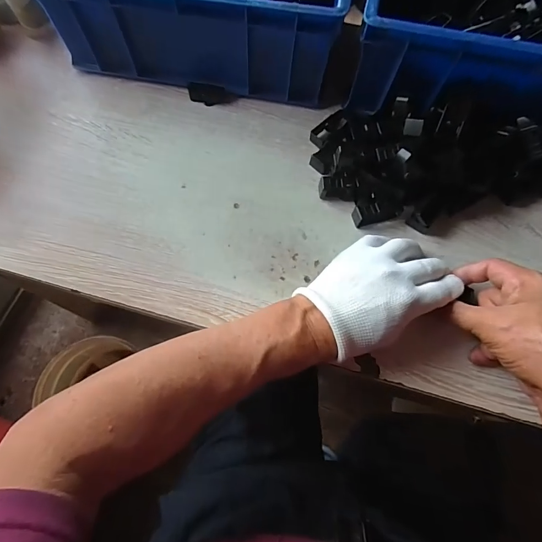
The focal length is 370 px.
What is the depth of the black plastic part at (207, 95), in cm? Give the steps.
Edge pixels: (187, 90), (227, 96)
Actual size ≈ 5.0 cm
Apparent size = sqrt((227 - 187)^2 + (96 - 90)^2) = 40 px
Distance from the camera = focal length * actual size / apparent size = 370 * 5.0 / 40 = 46.2 cm
